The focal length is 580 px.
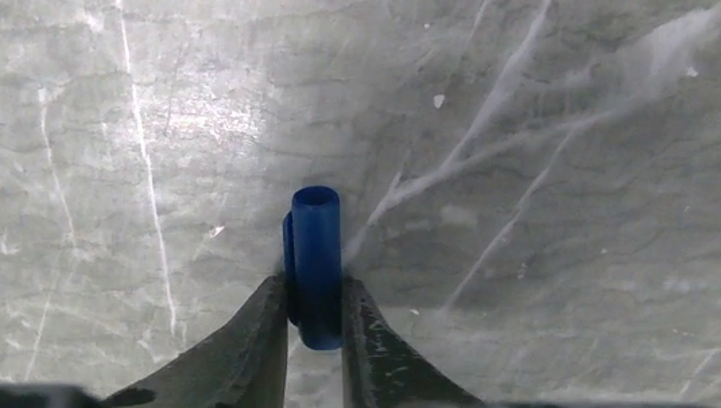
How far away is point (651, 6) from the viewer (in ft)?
0.382

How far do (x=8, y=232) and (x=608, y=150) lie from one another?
5.78 inches

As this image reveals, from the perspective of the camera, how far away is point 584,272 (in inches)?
5.79

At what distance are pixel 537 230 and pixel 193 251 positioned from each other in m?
0.085

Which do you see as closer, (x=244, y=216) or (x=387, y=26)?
(x=387, y=26)

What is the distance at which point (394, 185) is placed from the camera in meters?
0.136

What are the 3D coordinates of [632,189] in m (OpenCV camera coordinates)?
(0.062, -0.003, 0.135)

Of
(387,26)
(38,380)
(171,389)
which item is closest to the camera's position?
(171,389)

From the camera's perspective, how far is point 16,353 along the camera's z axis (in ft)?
0.541

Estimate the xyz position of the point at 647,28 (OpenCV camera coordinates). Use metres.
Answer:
(0.057, -0.035, 0.119)

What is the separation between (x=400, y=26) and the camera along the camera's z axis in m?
0.119

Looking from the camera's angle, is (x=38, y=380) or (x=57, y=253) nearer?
(x=57, y=253)

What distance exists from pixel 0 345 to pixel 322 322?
9.7 centimetres

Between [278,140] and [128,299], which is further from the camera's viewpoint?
[128,299]

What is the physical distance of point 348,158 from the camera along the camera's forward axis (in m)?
0.133

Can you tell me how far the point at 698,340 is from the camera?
0.513 ft

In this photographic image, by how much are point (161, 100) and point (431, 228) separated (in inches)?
2.72

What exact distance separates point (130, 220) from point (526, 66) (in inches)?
3.90

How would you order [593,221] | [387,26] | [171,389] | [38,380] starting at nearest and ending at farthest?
[171,389], [387,26], [593,221], [38,380]

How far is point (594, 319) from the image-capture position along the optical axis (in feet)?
0.505

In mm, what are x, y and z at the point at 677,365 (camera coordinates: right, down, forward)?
(87, 45, 161)

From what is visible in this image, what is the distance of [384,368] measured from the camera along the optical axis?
87 millimetres

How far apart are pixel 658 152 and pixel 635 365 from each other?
0.211ft
